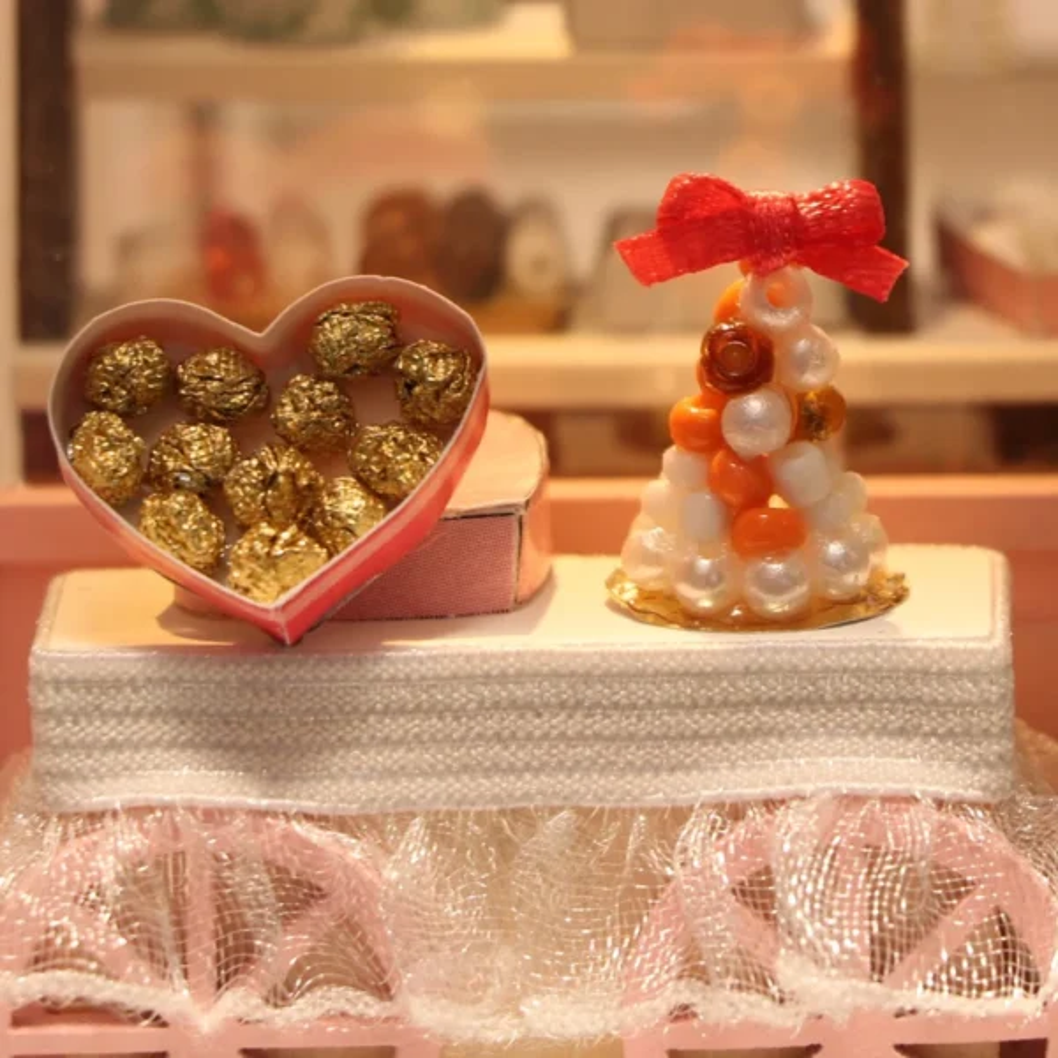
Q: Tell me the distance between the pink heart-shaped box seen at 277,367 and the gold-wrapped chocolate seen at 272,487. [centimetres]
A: Just about 0.6 cm.
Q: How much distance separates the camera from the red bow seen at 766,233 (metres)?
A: 0.102 m from the camera.
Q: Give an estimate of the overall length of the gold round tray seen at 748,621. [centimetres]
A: 1.2 cm.
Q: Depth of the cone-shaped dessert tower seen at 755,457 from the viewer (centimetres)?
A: Approximately 10.4 cm.
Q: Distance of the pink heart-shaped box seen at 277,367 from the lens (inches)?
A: About 4.2 in from the camera.
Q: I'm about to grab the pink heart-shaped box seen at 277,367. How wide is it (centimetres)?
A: Around 1.8 cm across.
